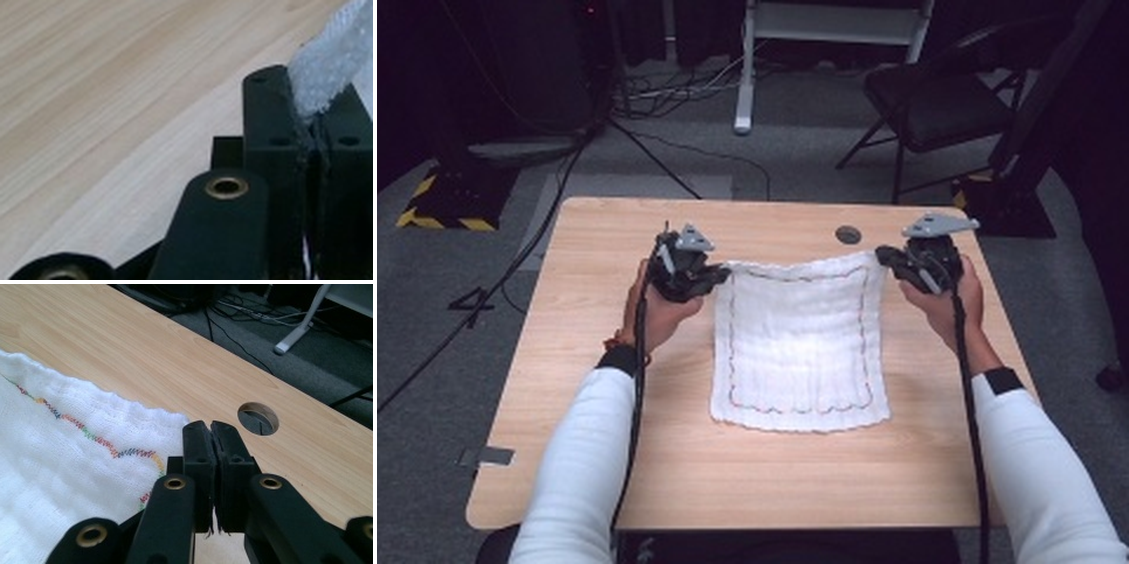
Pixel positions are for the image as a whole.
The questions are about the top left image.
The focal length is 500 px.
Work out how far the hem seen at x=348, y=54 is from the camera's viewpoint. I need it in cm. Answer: 9.2 centimetres
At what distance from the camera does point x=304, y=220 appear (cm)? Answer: 8.8 centimetres
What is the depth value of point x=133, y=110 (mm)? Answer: 227 millimetres
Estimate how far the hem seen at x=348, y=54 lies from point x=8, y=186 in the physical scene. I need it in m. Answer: 0.160 metres
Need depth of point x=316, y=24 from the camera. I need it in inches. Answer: 9.6 inches
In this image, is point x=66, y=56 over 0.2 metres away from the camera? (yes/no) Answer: Yes
